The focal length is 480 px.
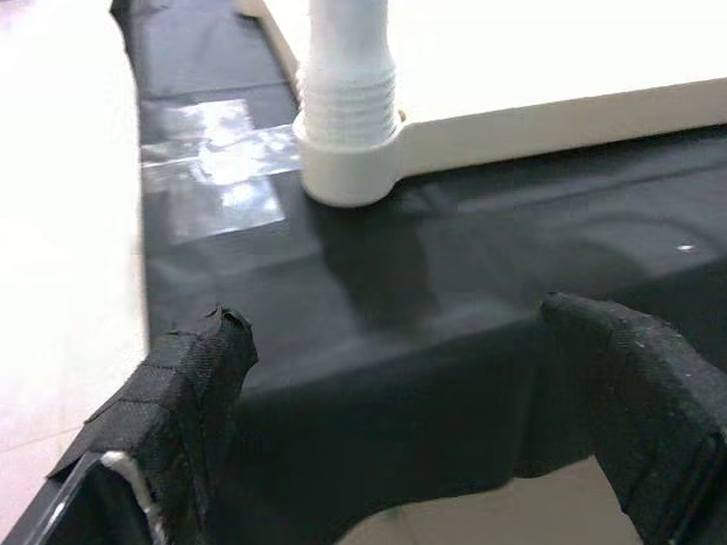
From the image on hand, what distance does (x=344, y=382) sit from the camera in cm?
17.8

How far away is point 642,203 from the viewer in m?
0.246

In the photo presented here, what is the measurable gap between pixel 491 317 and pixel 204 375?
14.4 cm

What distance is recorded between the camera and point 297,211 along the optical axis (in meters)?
0.237

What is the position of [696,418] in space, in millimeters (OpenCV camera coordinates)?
(44, 19, 61)

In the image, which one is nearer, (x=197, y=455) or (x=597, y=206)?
(x=197, y=455)

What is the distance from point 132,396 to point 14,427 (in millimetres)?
975

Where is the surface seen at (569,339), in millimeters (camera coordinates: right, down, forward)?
(42, 14, 96)

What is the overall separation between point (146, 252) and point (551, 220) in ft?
0.643

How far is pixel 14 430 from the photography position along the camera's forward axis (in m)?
0.817

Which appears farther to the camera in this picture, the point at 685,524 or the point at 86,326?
the point at 86,326

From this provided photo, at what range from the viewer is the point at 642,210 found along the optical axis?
9.52 inches

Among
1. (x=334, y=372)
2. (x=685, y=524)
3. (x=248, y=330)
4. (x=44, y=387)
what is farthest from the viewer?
(x=44, y=387)

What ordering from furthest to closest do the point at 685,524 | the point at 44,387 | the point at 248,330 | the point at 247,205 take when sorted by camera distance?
the point at 44,387 > the point at 247,205 > the point at 248,330 > the point at 685,524

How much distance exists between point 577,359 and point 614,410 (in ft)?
0.051

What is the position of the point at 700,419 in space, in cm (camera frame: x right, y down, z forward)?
(4.4, 1.9, 6.1)

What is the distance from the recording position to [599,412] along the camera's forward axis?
8.3 cm

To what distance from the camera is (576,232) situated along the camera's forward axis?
23.0 cm

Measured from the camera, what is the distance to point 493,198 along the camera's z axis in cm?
24.7

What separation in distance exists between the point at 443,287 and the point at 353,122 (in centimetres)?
8.1

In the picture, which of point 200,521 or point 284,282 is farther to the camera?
point 284,282

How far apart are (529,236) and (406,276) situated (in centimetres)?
6.7

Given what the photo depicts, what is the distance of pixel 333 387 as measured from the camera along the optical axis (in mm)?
177
